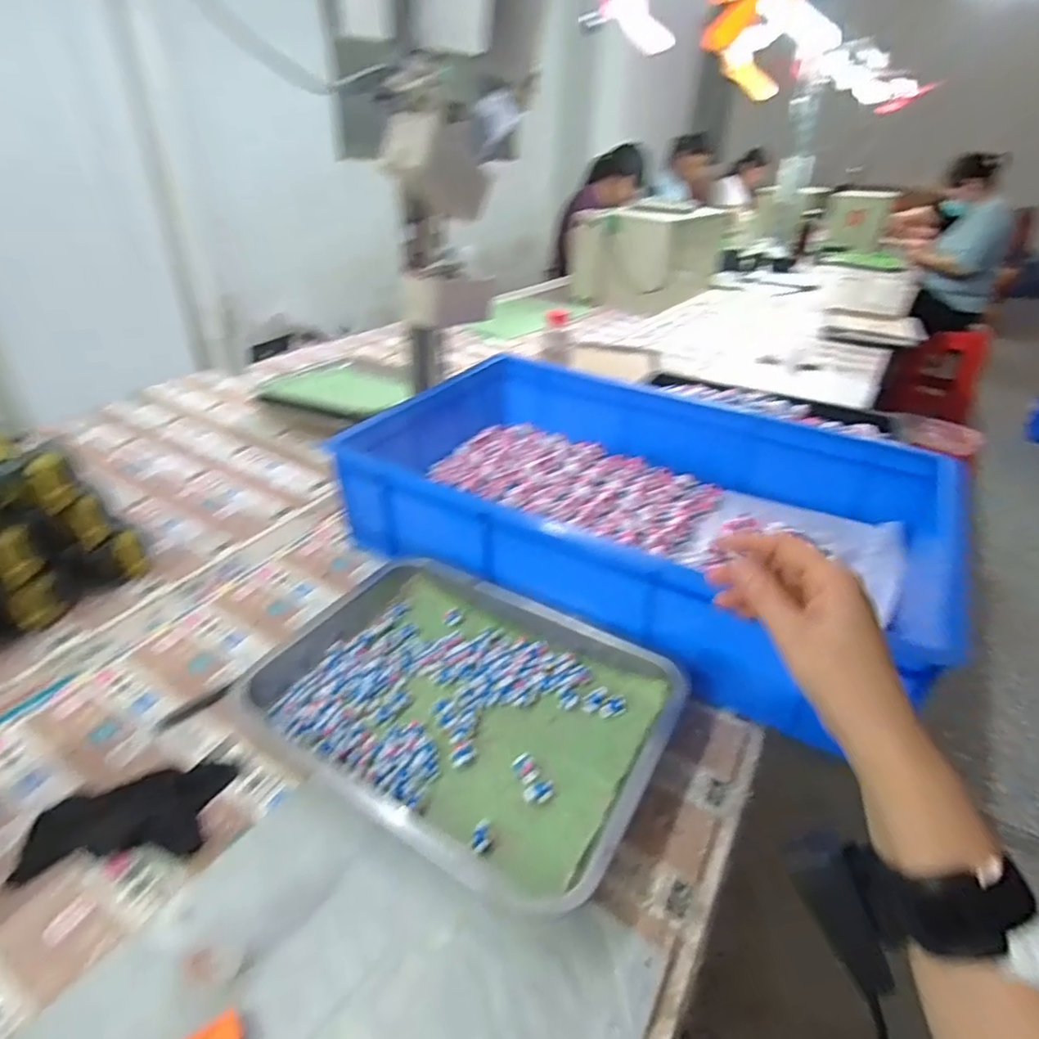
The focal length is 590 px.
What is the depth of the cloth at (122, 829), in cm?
46.1
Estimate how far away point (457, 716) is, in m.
0.526
